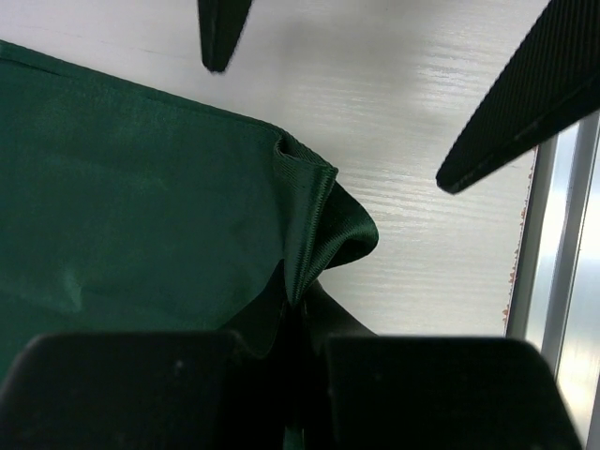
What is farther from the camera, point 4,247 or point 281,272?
point 4,247

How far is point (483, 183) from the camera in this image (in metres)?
0.17

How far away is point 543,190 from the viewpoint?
17.3 centimetres

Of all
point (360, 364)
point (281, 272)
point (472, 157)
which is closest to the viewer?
point (360, 364)

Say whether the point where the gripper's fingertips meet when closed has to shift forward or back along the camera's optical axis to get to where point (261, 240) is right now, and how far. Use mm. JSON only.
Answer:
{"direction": "forward", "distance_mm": 29}

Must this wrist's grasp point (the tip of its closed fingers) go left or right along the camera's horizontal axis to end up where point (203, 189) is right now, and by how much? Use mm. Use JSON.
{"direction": "left", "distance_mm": 43}

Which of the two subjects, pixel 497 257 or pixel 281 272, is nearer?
pixel 281 272

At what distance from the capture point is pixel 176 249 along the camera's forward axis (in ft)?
0.58

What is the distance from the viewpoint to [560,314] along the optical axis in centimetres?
17.7

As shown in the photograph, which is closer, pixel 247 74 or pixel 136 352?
pixel 136 352

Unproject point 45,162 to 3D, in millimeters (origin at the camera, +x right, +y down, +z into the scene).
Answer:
(-124, -31, 176)

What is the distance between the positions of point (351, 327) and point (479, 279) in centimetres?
12.0

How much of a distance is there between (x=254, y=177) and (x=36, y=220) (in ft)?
0.36

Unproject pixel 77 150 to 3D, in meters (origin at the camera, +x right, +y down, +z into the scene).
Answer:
(-0.108, -0.037, 0.176)

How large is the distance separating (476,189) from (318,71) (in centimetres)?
9.4

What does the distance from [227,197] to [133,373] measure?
14.8 centimetres

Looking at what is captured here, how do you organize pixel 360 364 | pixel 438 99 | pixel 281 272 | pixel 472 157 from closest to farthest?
pixel 360 364, pixel 472 157, pixel 281 272, pixel 438 99

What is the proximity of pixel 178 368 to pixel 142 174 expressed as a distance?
162 millimetres

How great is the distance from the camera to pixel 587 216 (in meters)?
0.17

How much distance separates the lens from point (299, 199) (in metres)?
0.09

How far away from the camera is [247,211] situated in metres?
0.18

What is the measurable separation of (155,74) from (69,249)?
0.311 feet

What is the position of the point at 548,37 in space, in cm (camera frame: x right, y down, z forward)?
(5.6, -4.3, 8.2)

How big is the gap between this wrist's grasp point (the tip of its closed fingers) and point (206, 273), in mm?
53

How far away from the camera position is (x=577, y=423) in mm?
181

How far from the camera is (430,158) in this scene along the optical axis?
0.17m

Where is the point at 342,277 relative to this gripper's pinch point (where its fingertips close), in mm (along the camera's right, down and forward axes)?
(24, 7, 31)
